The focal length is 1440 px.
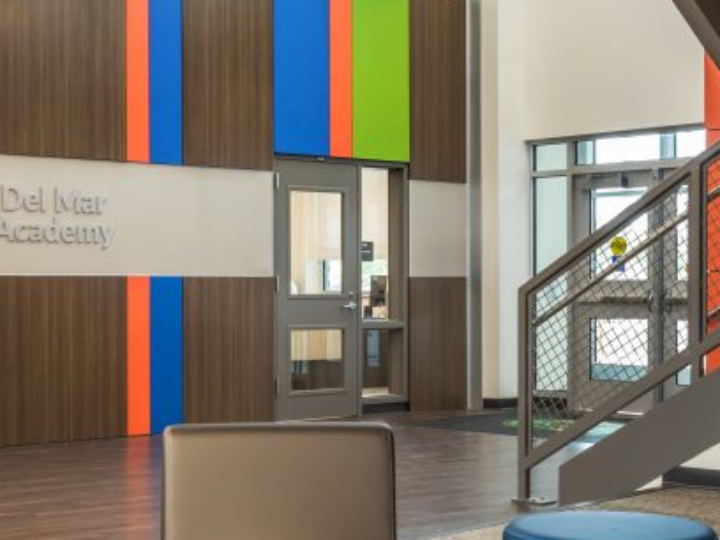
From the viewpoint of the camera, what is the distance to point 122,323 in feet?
35.0

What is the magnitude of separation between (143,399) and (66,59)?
2595mm

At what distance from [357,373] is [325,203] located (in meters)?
1.46

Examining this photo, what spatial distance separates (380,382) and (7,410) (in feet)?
12.0

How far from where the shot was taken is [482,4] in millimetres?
12968

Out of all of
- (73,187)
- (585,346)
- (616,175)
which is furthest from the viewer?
(616,175)

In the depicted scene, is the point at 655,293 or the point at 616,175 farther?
the point at 616,175

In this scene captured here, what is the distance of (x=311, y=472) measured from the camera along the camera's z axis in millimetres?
3870

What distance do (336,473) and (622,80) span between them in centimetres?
878

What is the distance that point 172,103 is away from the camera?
11.0 metres

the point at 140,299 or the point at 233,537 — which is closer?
the point at 233,537

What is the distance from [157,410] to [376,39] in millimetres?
3729

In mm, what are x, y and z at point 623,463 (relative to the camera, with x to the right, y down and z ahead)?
(1287, 947, 7118)

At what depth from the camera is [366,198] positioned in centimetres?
1246

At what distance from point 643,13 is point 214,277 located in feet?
13.5

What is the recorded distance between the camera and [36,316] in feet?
33.5

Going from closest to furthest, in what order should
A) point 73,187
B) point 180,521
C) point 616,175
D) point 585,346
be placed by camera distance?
point 180,521, point 585,346, point 73,187, point 616,175

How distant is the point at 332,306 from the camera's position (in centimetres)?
1214

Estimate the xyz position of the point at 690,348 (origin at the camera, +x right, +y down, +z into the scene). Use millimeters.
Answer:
(1573, 376, 6953)

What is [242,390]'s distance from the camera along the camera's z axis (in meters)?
11.4

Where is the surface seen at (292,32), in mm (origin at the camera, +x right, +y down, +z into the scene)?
(-559, -1931, 11762)

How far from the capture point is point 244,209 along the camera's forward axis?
37.5 ft

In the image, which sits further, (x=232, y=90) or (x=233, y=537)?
(x=232, y=90)
